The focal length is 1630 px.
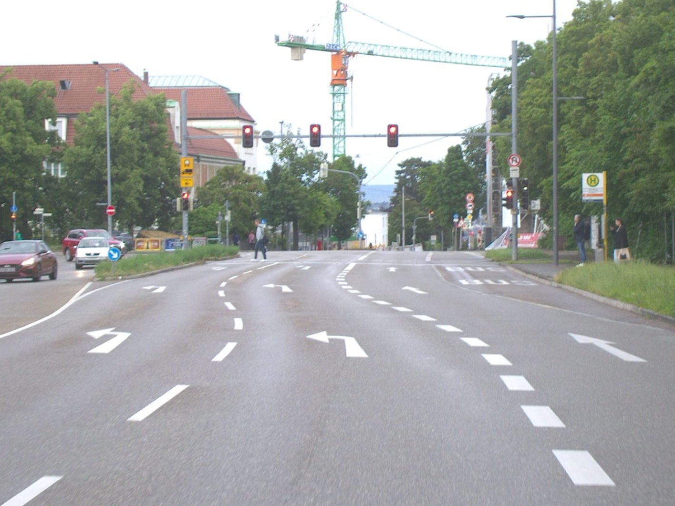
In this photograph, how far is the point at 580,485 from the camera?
10362mm

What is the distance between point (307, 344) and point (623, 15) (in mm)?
57552

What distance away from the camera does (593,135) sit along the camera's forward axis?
64.4 meters

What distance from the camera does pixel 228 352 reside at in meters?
20.3

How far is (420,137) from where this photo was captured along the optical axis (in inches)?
2942

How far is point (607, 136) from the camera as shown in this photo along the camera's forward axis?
71.8 m

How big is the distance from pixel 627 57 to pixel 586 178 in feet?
18.0

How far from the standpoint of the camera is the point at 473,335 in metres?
24.4

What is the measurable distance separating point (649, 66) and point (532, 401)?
49.2m

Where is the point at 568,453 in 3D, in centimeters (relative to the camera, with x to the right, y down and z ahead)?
(166, 143, 1177)

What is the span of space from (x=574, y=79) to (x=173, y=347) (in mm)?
54189

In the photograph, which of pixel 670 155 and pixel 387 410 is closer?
pixel 387 410

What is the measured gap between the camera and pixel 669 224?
61.3 meters

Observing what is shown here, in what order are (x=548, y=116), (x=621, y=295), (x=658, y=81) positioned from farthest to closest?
1. (x=548, y=116)
2. (x=658, y=81)
3. (x=621, y=295)

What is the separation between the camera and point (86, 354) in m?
19.8

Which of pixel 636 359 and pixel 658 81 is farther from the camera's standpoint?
pixel 658 81

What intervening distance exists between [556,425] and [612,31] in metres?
63.1

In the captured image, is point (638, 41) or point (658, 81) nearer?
point (658, 81)

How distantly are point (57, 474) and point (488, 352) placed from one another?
11286 mm

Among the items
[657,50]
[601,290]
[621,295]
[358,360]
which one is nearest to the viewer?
[358,360]

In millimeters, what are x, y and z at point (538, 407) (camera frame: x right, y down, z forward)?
(1838, 1403, 14991)

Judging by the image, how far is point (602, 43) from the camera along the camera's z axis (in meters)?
74.6

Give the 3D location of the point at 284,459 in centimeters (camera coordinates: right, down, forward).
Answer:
(-36, 140, 1116)
